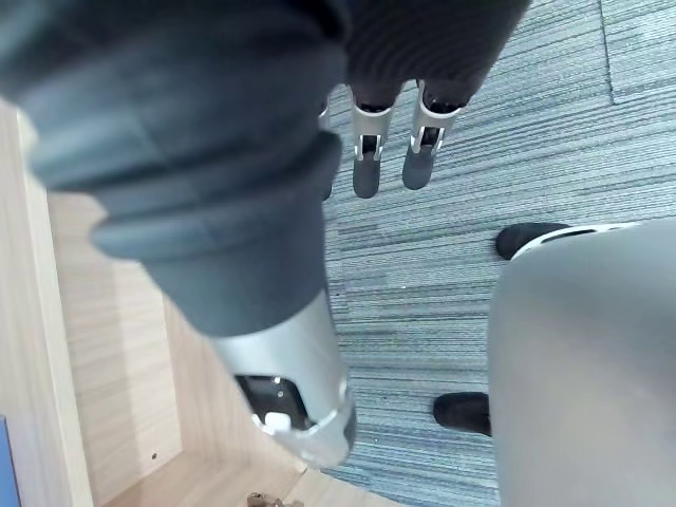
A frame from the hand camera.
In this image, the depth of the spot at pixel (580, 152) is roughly 48.3 cm.
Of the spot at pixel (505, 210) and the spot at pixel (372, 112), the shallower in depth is the spot at pixel (372, 112).
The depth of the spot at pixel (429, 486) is 62.0 cm.
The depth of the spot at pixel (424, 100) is 10.8 cm.
